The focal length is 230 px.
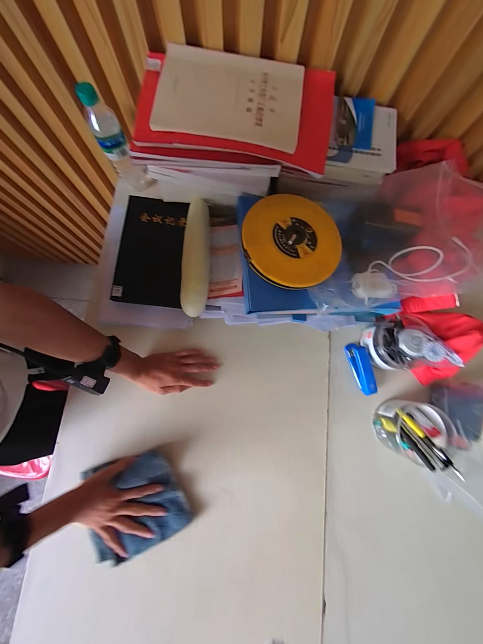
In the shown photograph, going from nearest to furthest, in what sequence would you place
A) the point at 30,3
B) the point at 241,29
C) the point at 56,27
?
1. the point at 30,3
2. the point at 56,27
3. the point at 241,29

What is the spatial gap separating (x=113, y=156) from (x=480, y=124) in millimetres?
812

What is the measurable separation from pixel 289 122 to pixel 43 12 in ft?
1.493

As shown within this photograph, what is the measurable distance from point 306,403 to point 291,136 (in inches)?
20.45

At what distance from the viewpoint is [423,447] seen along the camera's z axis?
0.472 metres

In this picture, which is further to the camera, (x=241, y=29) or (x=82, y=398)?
(x=241, y=29)

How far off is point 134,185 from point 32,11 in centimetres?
31.3

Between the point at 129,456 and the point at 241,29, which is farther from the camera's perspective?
the point at 241,29

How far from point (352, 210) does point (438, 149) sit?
299 millimetres

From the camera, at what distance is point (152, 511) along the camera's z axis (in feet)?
1.556

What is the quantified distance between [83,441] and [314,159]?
745mm

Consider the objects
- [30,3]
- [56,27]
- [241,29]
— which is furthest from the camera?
[241,29]

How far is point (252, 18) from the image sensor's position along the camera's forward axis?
1.974 feet

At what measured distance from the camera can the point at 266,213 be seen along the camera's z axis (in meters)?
0.433

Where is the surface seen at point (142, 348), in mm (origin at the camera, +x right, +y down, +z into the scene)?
(-235, 62, 556)

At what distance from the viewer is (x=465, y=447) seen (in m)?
0.497

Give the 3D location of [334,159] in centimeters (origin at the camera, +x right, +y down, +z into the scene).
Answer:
(18.1, -31.5, 45.3)

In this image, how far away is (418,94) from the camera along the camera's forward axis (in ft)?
1.560

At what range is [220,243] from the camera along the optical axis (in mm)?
565

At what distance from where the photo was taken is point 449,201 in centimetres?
50.4

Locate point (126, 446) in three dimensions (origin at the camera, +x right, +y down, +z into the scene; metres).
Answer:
(-0.262, 0.282, 0.531)

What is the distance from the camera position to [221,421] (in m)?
0.546

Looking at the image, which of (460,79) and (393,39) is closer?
(393,39)
